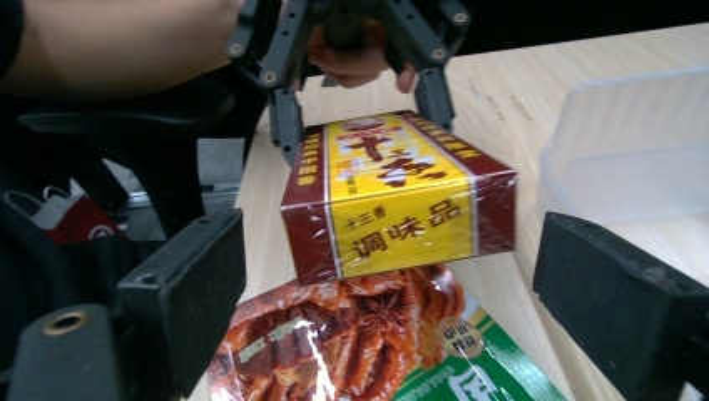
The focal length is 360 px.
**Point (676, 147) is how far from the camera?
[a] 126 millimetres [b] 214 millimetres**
[b]

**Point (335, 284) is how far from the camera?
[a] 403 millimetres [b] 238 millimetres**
[b]

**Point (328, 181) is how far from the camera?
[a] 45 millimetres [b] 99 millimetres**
[b]

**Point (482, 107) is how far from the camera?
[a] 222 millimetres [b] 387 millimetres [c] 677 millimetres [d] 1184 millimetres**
[b]

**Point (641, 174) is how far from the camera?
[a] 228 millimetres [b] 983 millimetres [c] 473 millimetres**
[a]

